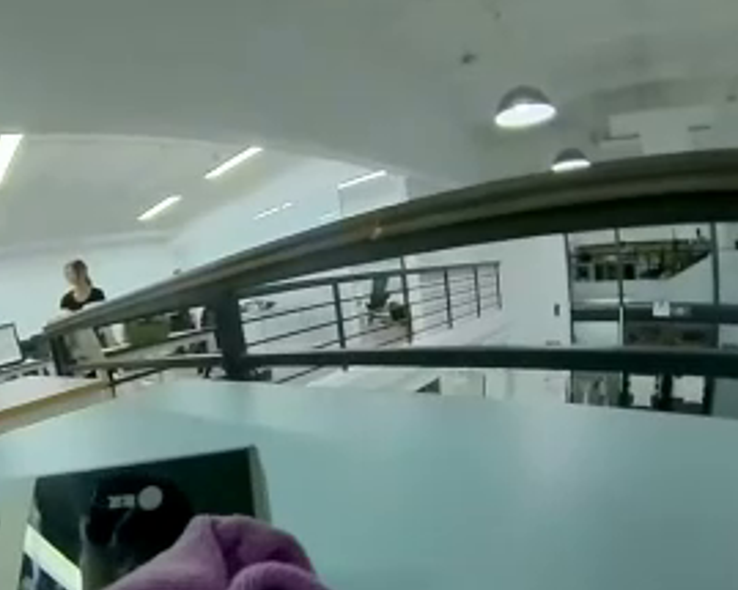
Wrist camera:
How far is the spot at pixel <165, 69> located from the spot at pixel <530, 102>? (in feet) Just the number.
Answer:
9.3
So how far away from us is the spot at pixel <292, 89> in this picture? (in feet) Just the number.
Answer:
11.1
distance camera the spot at pixel <229, 503>
(in feet) Just the number.
Answer:
0.4
How far does the camera sit from the spot at pixel <530, 102>? (in feet) Just the number.
Answer:
11.9
Compute the depth of the spot at pixel <234, 116> in camera coordinates. (in feet) Just the number.
Answer:
9.9
For this photo, is the spot at pixel <165, 69> or the spot at pixel <56, 53> closer to the camera?
Answer:
spot at pixel <56, 53>
What's the depth of the spot at pixel <201, 69> in this frame? (in feet) Just the number.
Answer:
8.9
